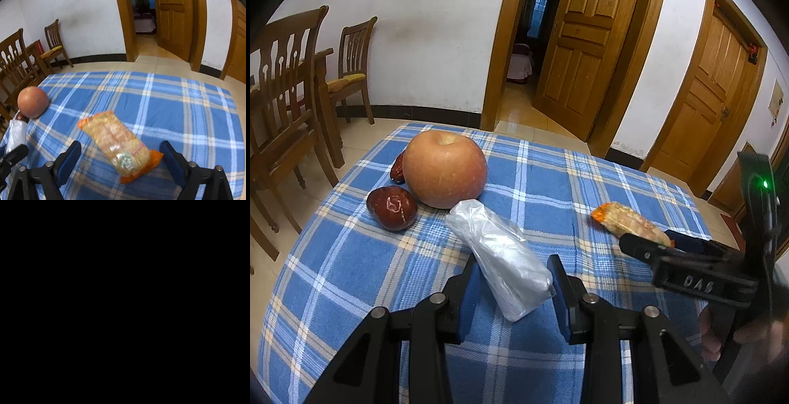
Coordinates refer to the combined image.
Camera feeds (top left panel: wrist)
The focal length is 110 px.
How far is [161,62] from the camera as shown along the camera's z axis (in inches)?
53.98

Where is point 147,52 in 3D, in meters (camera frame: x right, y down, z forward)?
(0.420, -0.802, 1.664)

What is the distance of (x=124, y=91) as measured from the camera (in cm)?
18.6

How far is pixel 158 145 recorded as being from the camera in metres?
0.113

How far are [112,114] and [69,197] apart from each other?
12.4cm

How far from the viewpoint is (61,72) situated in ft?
5.492

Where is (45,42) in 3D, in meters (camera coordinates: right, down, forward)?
(-1.401, -1.115, 1.423)

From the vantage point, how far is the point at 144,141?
120mm

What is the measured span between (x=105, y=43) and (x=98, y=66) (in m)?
0.369

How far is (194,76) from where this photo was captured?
1095mm

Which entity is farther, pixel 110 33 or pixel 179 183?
pixel 110 33

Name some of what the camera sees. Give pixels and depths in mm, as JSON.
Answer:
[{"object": "plaid-covered table", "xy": [181, 113], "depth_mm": 138}, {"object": "snack wrapper", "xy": [119, 147], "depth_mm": 99}]

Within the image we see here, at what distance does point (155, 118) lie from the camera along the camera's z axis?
0.140 m

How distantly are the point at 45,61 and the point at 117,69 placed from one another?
100.2 cm

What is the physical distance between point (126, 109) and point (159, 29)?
80.17 inches

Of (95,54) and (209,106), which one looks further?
(95,54)

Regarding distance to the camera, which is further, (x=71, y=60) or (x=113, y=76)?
(x=71, y=60)

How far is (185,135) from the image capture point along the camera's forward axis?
115 mm
